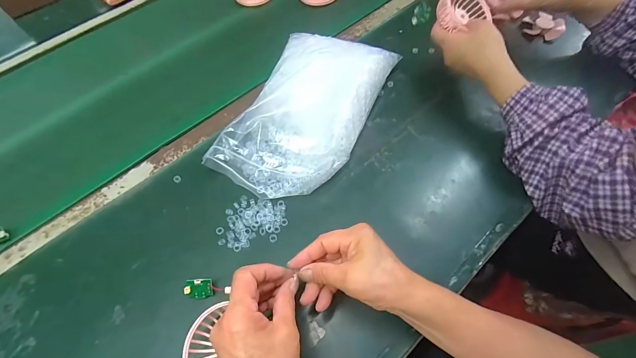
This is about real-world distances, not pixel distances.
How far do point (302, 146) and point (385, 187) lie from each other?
5.18 inches

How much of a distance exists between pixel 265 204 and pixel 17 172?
0.42 metres

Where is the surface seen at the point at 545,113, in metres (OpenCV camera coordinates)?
(0.271, -0.078, 0.365)

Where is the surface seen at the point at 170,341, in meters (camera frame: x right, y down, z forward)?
(-0.170, 0.188, 0.354)

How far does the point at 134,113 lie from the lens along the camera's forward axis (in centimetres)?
51.9

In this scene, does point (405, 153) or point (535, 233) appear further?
point (535, 233)

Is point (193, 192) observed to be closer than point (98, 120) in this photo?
Yes

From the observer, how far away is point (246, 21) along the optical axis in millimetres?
640

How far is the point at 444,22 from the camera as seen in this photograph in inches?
18.44

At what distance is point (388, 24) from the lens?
0.60 m

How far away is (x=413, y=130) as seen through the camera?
479 mm

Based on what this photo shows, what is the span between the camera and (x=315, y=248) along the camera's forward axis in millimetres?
303

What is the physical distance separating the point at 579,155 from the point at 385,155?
22.4 centimetres

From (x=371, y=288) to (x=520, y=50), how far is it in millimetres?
576

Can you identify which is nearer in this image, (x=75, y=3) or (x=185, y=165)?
(x=185, y=165)

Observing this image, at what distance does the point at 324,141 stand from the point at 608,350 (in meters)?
1.32

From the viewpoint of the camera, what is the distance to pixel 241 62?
22.71 inches

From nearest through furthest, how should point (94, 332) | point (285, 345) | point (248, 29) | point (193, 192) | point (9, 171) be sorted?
point (285, 345) < point (94, 332) < point (193, 192) < point (9, 171) < point (248, 29)

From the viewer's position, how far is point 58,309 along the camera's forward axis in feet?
1.19

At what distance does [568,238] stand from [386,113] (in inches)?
13.39

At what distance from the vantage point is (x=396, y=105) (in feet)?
1.66

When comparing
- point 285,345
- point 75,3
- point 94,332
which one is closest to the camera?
point 285,345

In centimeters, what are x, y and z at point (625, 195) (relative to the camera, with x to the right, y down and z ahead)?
(31.5, 1.7, 31.3)
